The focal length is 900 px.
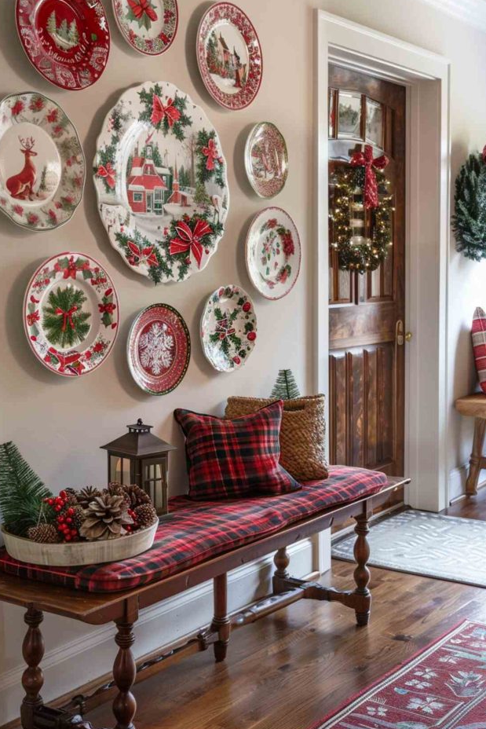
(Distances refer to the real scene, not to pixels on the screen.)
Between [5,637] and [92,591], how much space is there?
51 cm

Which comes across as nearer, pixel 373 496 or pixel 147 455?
pixel 147 455

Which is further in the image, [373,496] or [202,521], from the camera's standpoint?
[373,496]

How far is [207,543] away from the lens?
8.07 ft

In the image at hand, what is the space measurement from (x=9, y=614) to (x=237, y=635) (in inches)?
37.6

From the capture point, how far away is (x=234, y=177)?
327cm

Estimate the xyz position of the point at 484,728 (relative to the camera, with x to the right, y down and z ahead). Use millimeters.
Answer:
(664, 1002, 2484)

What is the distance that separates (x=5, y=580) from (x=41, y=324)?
71 cm

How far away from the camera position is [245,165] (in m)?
3.28

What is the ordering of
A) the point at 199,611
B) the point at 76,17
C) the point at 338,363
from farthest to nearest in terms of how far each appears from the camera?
the point at 338,363
the point at 199,611
the point at 76,17

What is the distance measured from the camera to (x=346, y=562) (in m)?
3.98

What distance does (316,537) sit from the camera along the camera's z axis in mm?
3748

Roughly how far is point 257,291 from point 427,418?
1810mm

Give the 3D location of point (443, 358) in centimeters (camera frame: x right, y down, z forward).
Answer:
(107, -3, 479)

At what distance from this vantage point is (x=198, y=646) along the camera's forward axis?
290 cm

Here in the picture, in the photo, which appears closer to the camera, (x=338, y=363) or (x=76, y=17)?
(x=76, y=17)

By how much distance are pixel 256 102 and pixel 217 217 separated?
1.74 ft

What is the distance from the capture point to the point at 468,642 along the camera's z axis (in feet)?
10.1

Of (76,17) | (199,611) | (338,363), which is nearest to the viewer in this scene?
(76,17)

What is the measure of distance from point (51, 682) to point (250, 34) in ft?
7.56

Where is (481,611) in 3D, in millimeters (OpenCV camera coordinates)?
(892, 923, 3370)

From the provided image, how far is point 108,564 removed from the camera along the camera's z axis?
221cm

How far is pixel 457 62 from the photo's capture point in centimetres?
480
